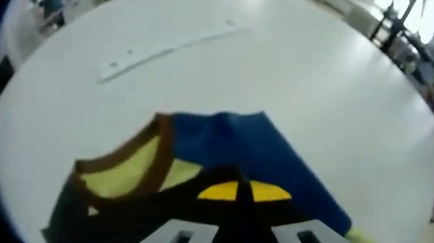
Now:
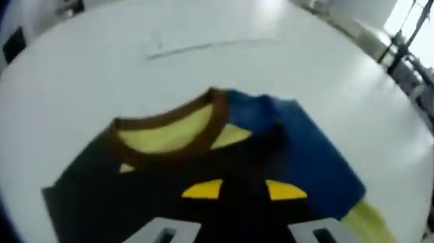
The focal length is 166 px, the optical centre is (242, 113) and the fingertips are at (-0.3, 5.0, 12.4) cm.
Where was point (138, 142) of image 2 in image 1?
[97, 185]
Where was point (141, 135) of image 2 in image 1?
[99, 177]
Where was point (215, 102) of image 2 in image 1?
[161, 132]
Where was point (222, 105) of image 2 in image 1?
[168, 136]
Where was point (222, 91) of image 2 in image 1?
[168, 117]
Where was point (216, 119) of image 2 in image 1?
[162, 155]
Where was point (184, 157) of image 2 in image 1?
[135, 200]
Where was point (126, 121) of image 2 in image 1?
[86, 163]
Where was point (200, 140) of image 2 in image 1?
[145, 183]
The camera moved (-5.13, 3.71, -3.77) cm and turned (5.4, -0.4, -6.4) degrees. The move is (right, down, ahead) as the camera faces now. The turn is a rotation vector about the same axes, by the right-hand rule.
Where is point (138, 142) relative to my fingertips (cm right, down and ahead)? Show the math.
In image 1: (97, 185)
Lens distortion: too large to triangulate
Estimated depth ≈ 13.8 cm
Right of the camera ≈ -10.2 cm
Down from the camera ≈ 2.9 cm
From the fingertips = (right, down, depth) - fingertips = (-10.2, 2.9, 13.8) - (-0.3, 5.0, 12.4) = (-9.9, -2.1, 1.4) cm
If I closed now, would that point be between the fingertips? no
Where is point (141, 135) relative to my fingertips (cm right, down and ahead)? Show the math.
In image 1: (99, 177)
Lens distortion: too large to triangulate
Estimated depth ≈ 14.3 cm
Right of the camera ≈ -10.2 cm
Down from the camera ≈ 2.2 cm
From the fingertips = (right, down, depth) - fingertips = (-10.2, 2.2, 14.3) - (-0.3, 5.0, 12.4) = (-9.9, -2.8, 1.9) cm
If I closed now, would that point be between the fingertips? no
